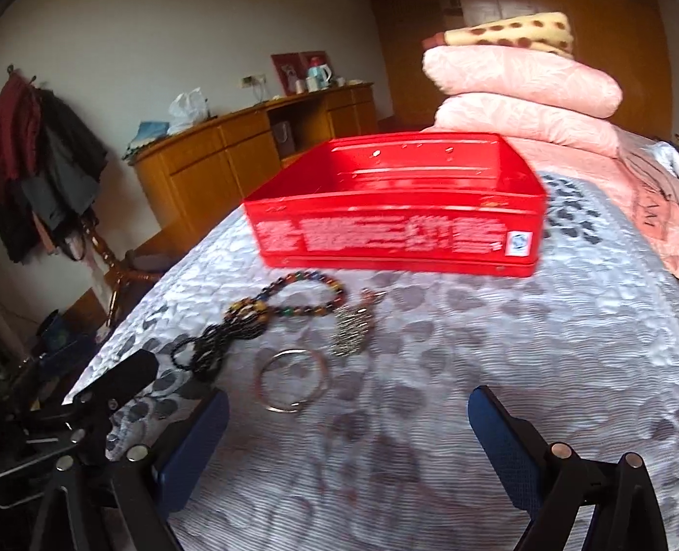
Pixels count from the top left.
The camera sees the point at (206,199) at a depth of 1.54 m.
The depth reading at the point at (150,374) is 0.13 m.
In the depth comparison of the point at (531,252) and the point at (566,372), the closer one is the point at (566,372).
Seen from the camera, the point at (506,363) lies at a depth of 0.15 m.
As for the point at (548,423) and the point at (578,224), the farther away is the point at (578,224).
